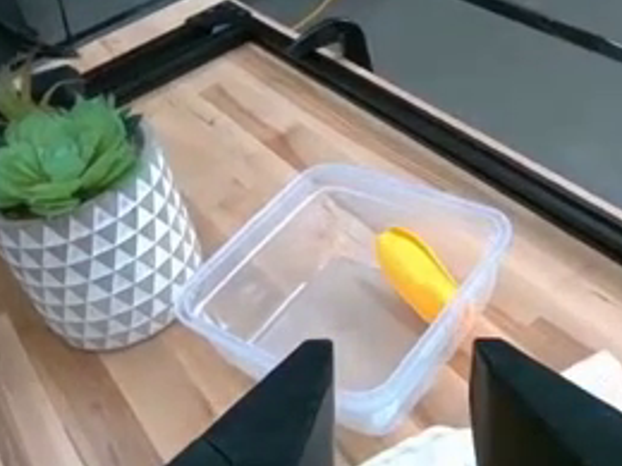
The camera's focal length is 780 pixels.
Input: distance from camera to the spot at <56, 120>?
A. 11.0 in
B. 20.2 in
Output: B
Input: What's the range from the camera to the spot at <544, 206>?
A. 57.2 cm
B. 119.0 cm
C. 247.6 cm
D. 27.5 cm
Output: A
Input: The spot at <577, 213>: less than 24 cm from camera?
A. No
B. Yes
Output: A
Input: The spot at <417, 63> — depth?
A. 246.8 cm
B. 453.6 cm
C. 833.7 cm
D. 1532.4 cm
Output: A
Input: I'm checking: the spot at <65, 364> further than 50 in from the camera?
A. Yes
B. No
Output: B
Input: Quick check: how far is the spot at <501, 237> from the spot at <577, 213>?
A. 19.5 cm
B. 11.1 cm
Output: B
